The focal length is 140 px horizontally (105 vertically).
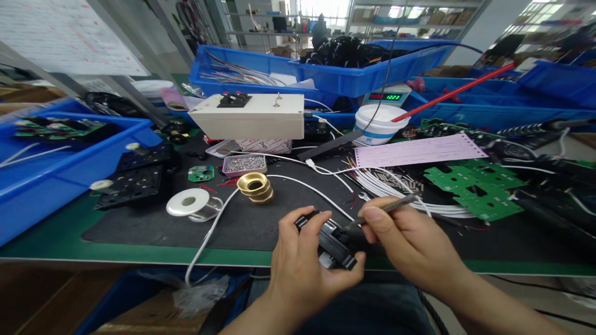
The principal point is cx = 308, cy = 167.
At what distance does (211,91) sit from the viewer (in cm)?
38.7

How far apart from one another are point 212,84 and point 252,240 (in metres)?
0.482

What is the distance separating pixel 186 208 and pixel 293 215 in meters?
0.178

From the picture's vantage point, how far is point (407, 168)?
353 millimetres

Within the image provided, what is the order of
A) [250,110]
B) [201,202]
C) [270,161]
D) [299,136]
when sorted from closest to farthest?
[201,202]
[250,110]
[299,136]
[270,161]

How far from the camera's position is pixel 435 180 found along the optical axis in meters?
0.308

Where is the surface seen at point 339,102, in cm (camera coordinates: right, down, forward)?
(11.3, -31.2, 52.5)

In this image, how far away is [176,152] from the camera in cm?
37.0

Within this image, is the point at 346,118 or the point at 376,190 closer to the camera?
the point at 376,190

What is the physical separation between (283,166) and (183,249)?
251 millimetres

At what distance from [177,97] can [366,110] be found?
54.2 cm

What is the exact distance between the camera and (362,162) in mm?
366

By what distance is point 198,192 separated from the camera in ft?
0.778

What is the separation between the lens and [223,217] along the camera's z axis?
0.858ft

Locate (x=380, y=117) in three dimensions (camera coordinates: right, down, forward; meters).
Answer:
(0.203, -0.185, 0.408)

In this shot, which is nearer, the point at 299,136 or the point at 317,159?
the point at 299,136

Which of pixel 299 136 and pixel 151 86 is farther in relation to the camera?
pixel 151 86

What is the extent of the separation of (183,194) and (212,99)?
246mm

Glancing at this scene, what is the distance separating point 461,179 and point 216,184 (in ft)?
1.699

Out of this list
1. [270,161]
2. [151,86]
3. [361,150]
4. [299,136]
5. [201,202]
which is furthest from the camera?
[151,86]

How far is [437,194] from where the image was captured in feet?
1.012

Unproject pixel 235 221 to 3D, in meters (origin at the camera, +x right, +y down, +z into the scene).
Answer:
(-0.130, 0.128, 0.256)

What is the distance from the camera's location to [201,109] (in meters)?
0.254
